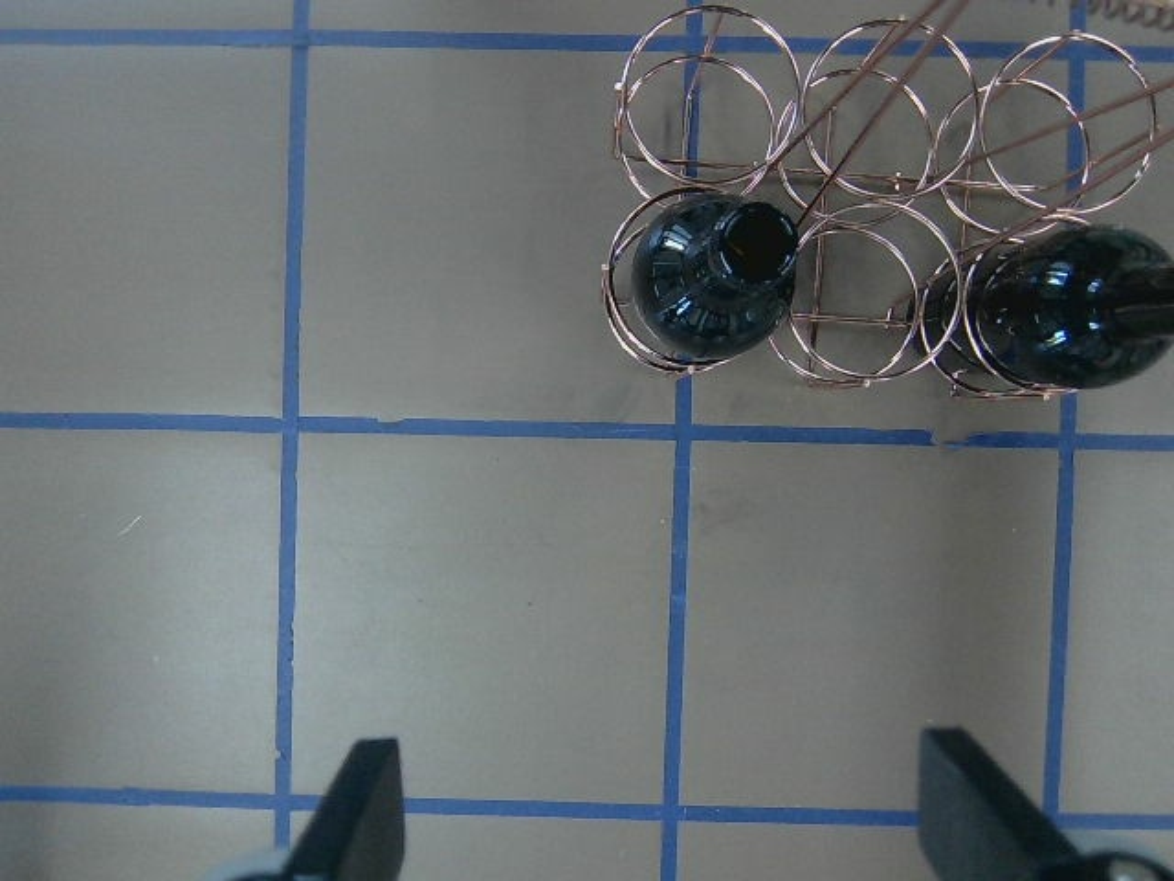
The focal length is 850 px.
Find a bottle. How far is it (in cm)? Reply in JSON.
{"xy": [716, 257], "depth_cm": 27.4}
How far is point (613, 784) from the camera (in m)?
0.533
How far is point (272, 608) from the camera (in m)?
0.532
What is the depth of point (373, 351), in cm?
52.8
